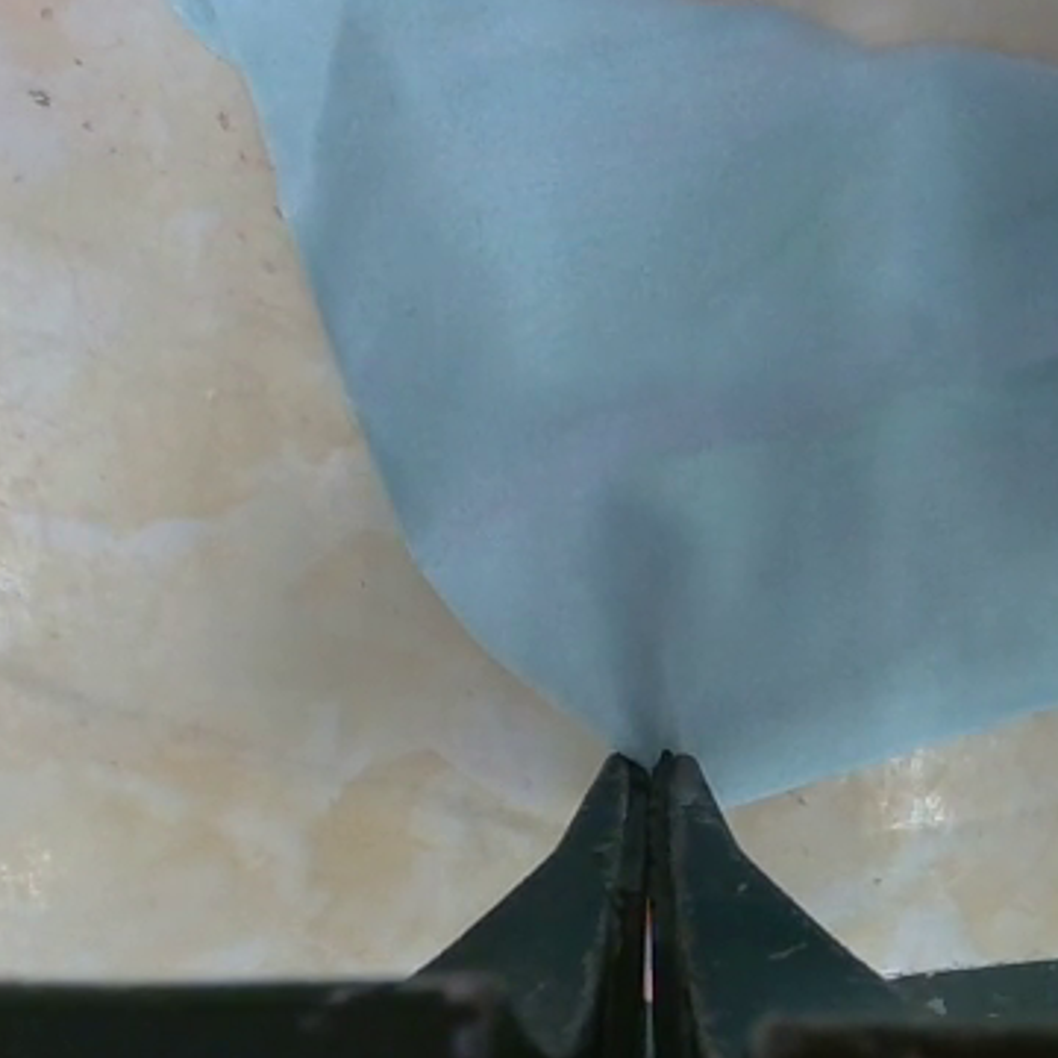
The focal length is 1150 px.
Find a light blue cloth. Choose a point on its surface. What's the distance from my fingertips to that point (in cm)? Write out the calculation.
Where the fingertips would meet: at (651, 790), depth ≈ 14.9 cm
Light blue cloth: at (821, 389), depth ≈ 14.0 cm
Ahead = object depth - fingertip depth = 14.0 - 14.9 = -0.9 cm
Right of the fingertips ≈ 2.1 cm
Down from the fingertips ≈ -5.0 cm
Straight-line distance = √(ahead² + right² + down²) = √((-0.9)² + 2.1² + (-5.0)²) = 5.5 cm
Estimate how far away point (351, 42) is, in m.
0.124
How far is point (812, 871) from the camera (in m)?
0.160
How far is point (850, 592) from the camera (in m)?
0.148
